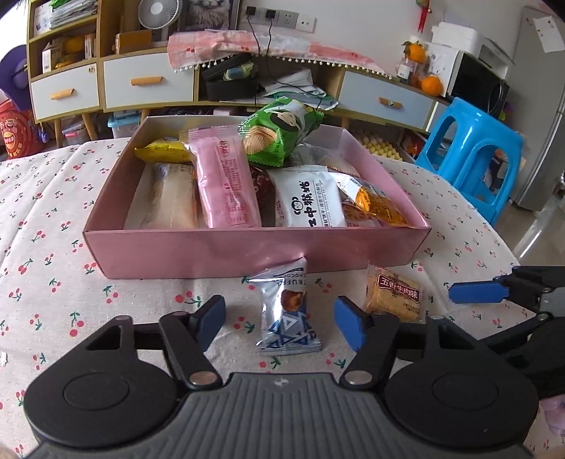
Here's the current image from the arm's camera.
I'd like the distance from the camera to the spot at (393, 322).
Relative to the camera, the spot at (393, 322) sits at a depth of 3.6 in.
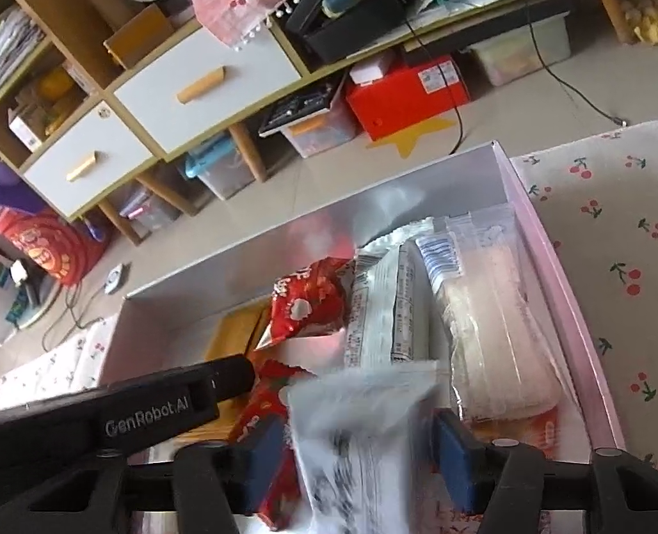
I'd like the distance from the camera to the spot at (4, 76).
Relative to the camera, the spot at (4, 76) sits at a depth of 32.8 in.
